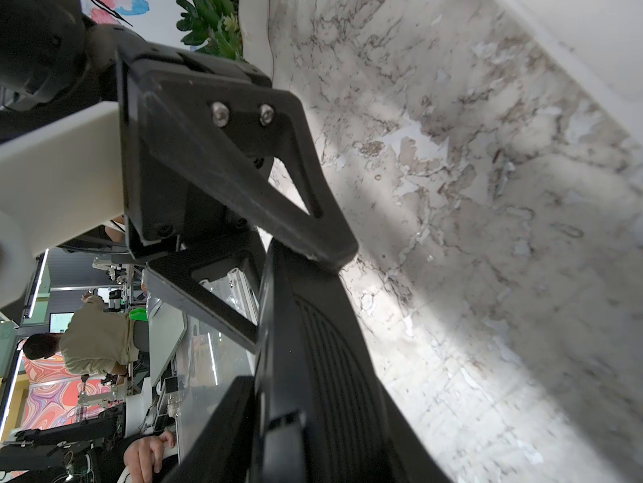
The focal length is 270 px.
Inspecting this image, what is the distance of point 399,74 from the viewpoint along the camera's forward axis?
16.5 centimetres

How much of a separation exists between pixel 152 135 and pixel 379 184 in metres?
0.128

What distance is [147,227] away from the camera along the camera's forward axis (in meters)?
0.111

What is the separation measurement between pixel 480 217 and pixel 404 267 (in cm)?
4.5

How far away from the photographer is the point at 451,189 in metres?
0.139

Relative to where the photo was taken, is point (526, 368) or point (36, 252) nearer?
point (36, 252)

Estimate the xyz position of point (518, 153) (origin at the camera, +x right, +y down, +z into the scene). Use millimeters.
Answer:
(80, -34, 118)

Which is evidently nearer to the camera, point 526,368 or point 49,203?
point 49,203

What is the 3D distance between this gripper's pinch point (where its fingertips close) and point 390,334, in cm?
8.3

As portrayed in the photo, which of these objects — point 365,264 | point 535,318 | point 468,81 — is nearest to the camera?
point 535,318

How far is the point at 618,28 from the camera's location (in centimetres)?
9.4

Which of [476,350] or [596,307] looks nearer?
[596,307]

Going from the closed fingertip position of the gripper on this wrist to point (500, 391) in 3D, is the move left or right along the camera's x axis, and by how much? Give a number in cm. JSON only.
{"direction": "right", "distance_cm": 8.2}

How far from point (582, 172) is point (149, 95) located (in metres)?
0.147

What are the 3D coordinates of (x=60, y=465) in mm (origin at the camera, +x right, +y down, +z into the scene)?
(-599, 477, 569)

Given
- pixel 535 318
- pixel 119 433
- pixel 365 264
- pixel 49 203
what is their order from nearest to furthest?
1. pixel 49 203
2. pixel 535 318
3. pixel 365 264
4. pixel 119 433

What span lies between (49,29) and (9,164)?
0.071 meters

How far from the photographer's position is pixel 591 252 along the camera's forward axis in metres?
0.101

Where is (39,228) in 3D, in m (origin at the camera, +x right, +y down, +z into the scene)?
(-0.096, -0.004, 0.083)

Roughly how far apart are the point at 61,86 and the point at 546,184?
20.9 cm

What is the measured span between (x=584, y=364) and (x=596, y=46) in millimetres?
100

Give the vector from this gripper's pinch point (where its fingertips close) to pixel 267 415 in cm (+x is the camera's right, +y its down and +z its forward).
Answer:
(-0.4, -1.5, -3.8)

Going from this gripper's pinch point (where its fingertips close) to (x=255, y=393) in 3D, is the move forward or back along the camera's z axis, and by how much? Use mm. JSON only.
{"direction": "back", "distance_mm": 18}

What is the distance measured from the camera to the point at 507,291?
119mm

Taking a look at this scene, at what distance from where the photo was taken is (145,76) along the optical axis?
0.248 feet

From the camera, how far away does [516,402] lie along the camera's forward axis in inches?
4.55

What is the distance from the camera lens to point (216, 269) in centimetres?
13.7
